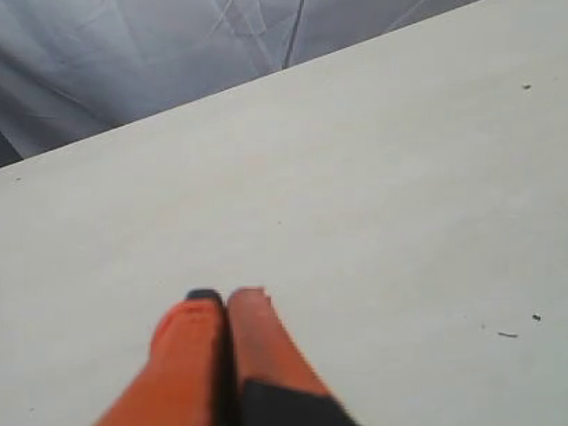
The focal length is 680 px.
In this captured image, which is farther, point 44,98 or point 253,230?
point 44,98

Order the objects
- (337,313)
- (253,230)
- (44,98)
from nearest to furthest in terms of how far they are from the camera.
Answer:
1. (337,313)
2. (253,230)
3. (44,98)

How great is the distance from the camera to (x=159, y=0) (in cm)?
76.9

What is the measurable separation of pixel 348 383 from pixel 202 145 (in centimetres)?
30.7

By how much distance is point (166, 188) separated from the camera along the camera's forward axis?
21.90 inches

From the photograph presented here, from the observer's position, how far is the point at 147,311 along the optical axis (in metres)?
0.434

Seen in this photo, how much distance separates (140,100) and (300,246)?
1.561 feet

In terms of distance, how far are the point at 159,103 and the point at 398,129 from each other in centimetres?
40.8

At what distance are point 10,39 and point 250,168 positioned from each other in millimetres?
441

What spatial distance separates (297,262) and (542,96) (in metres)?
0.231

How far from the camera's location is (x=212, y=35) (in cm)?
80.2

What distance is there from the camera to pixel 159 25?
0.787m

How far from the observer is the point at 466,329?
14.19 inches

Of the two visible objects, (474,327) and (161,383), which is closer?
(161,383)

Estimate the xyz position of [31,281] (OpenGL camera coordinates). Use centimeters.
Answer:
(-18.8, -5.1, -49.8)

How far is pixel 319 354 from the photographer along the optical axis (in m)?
0.370

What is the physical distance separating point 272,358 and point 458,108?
0.476 m

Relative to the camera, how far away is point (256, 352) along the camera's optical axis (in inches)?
3.71

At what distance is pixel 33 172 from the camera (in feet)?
2.133

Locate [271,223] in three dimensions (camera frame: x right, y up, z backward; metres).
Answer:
(-0.009, -0.007, -0.478)

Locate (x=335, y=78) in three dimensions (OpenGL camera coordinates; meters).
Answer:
(0.048, 0.127, -0.641)

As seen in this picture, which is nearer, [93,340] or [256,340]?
[256,340]

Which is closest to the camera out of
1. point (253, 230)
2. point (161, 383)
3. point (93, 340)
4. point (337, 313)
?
point (161, 383)
